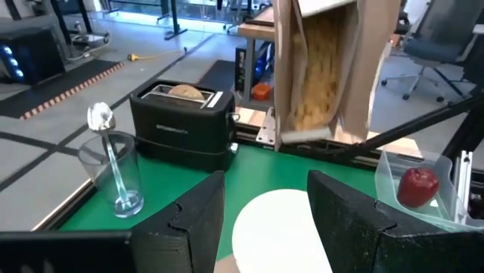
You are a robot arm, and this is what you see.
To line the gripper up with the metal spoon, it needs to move 25.4 cm left.
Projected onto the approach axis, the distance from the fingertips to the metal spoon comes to 30.1 cm.
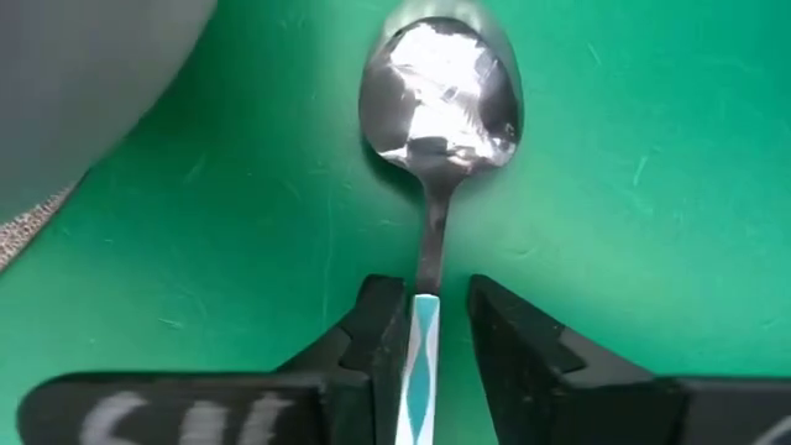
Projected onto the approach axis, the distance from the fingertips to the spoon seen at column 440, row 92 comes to 0.5 cm.
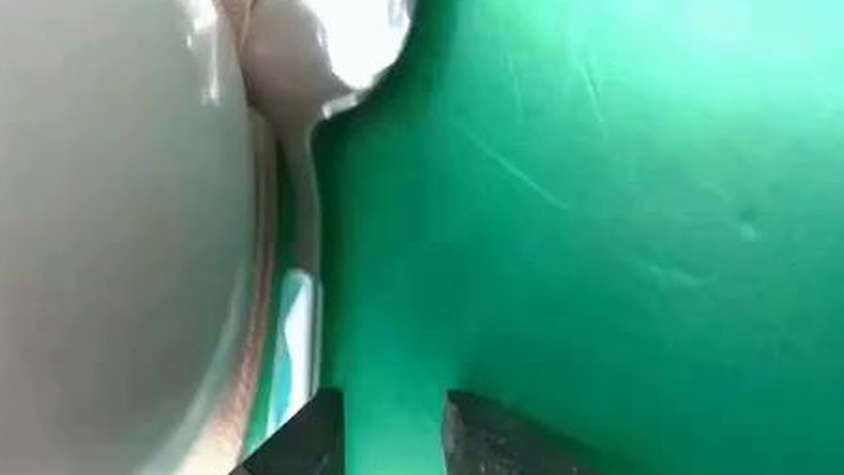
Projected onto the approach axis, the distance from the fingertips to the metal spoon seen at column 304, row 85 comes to 1.8 cm.
